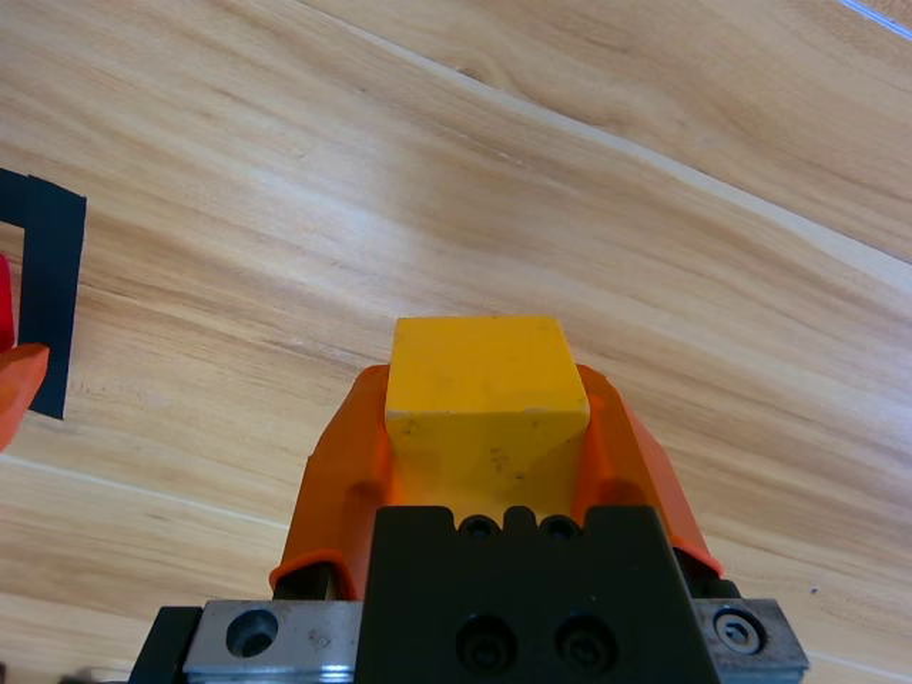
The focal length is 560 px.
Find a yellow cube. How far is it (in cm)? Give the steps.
Pixel: (486, 395)
Edges: (386, 421), (587, 417)
Apparent size = sqrt((587 - 386)^2 + (421 - 417)^2) = 201 px
True size ≈ 4.1 cm
Distance from the camera = focal length * true size / apparent size = 560 * 4.1 / 201 = 11.4 cm
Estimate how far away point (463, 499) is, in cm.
12.8
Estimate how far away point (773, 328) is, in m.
0.24
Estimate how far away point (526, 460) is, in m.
0.12
